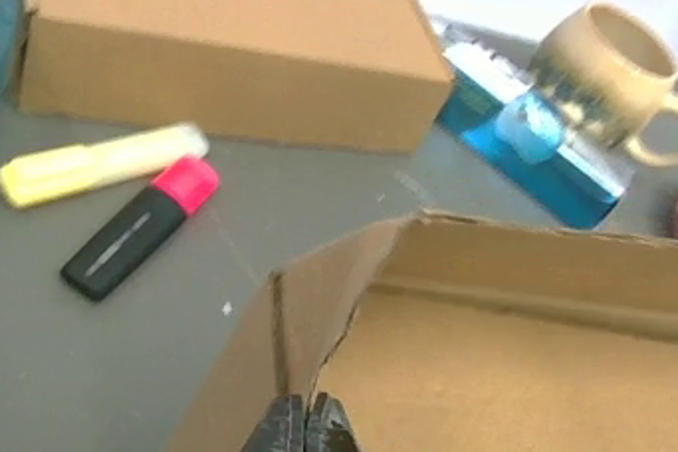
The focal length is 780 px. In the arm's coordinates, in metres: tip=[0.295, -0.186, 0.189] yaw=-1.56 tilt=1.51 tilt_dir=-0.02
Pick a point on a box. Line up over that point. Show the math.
Box: at (595, 405)
Going straight down, the gripper lands at: (304, 418)
Gap right in the picture: about 0.082 m
Gap up in the picture: about 0.025 m
Picture right, in the arm's axes = (cos(yaw), sin(yaw)) = (cos(-1.56), sin(-1.56)) = (0.011, -1.000)
Picture up, in the arm's axes = (-sin(yaw), cos(yaw)) = (1.000, 0.011)
Move = gap right * picture right + gap up * picture up = 0.082 * (0.011, -1.000) + 0.025 * (1.000, 0.011) = (0.026, -0.082) m
Target = tip + move = (0.295, -0.186) + (0.026, -0.082) = (0.321, -0.268) m
Distance to move = sqrt(0.026^2 + (-0.082)^2) = 0.086 m
Lined up to begin with (within 0.02 m)? 0.086 >= 0.02, so no
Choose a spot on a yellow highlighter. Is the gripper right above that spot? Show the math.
Yellow highlighter: at (32, 179)
Going straight down, the gripper lands at: (304, 418)
Gap right in the picture: about -0.075 m
Gap up in the picture: about 0.202 m
Picture right, in the arm's axes = (cos(yaw), sin(yaw)) = (cos(-1.56), sin(-1.56)) = (0.011, -1.000)
Picture up, in the arm's axes = (-sin(yaw), cos(yaw)) = (1.000, 0.011)
Move = gap right * picture right + gap up * picture up = -0.075 * (0.011, -1.000) + 0.202 * (1.000, 0.011) = (0.201, 0.077) m
Target = tip + move = (0.295, -0.186) + (0.201, 0.077) = (0.496, -0.109) m
Distance to move = sqrt(0.201^2 + 0.077^2) = 0.215 m
Lined up (within 0.02 m)? 0.215 >= 0.02, so no
